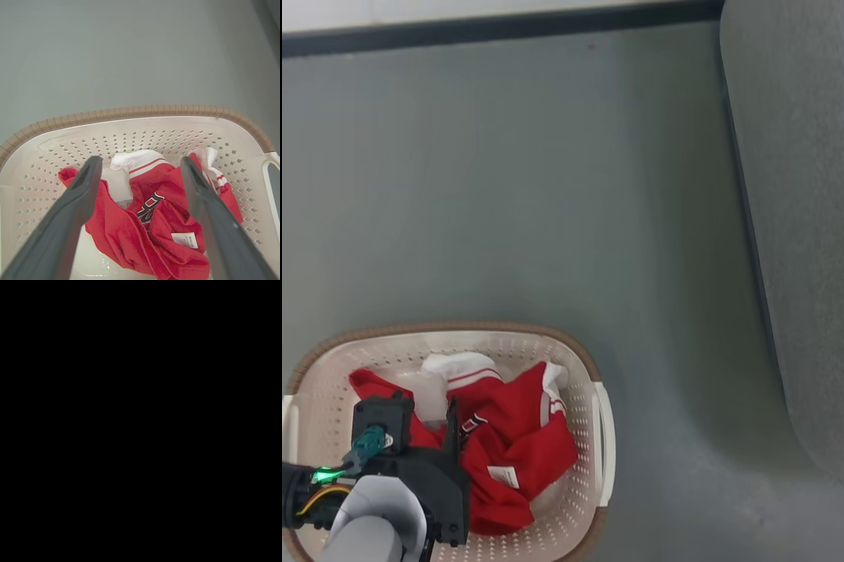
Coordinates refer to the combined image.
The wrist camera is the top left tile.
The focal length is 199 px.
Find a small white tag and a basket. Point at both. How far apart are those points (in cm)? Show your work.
Small white tag: pixel (185, 240), depth ≈ 23.4 cm
Basket: pixel (130, 112), depth ≈ 22.1 cm
Difference across the image ≈ 16.3 cm
Depth difference = 23.4 − 22.1 = 1.3 cm
Total distance = √(difference across the image² + depth difference²) = √(16.3² + 1.3²) = 16.4 cm
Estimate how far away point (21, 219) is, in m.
0.22
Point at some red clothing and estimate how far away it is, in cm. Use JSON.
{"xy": [159, 227], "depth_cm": 23.6}
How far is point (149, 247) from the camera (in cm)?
23.0
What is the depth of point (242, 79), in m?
0.43
